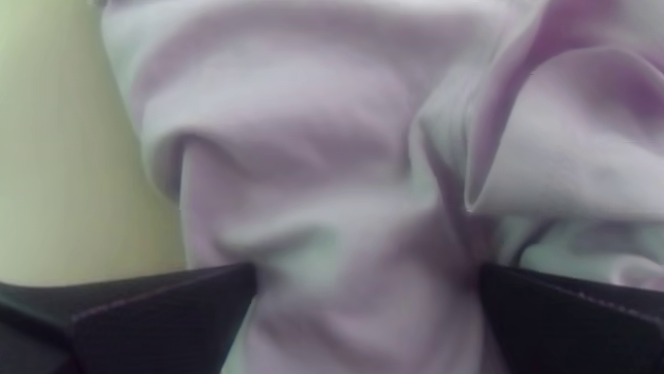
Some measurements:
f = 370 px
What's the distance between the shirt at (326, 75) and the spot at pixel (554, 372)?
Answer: I'd say 4.0 inches.
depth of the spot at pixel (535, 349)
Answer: It's roughly 2.7 inches from the lens.
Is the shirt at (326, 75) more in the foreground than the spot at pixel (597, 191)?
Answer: Nope.
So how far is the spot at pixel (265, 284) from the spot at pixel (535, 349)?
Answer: Best guess: 3.0 inches.
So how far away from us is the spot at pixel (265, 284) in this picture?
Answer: Estimated at 4.2 inches.
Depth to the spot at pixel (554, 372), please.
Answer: 2.4 inches or so.
